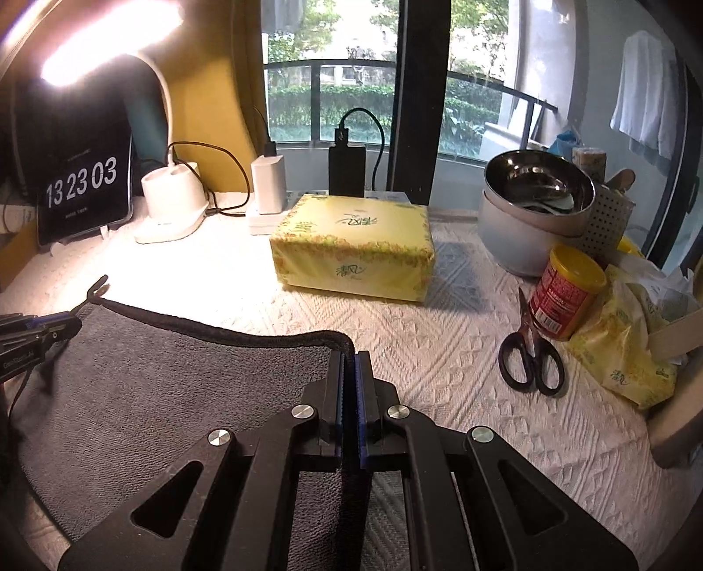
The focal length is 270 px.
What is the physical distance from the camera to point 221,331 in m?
0.176

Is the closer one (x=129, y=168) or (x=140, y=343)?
(x=140, y=343)

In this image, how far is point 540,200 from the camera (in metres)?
0.204

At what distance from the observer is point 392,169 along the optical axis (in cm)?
40.7

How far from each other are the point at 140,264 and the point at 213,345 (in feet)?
0.580

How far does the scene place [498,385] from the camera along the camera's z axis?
0.499ft

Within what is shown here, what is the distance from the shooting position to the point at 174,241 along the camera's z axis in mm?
278

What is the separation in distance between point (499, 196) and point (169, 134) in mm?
390

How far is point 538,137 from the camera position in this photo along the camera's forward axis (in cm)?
147.0

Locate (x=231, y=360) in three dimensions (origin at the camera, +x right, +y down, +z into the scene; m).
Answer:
(-0.075, 0.047, 0.157)

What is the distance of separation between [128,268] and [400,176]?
0.410m

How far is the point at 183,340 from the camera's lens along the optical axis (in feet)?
0.542

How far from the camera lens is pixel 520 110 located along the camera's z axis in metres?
1.403

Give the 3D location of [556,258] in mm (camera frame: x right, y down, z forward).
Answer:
(160, -21, 162)

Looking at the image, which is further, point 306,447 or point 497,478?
point 306,447

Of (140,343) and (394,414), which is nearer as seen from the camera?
(394,414)

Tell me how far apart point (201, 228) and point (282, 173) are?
5.12 inches

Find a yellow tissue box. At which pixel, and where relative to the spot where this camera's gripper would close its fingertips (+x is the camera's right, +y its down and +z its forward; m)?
[356, 246], offset (0.005, -0.064, 0.057)
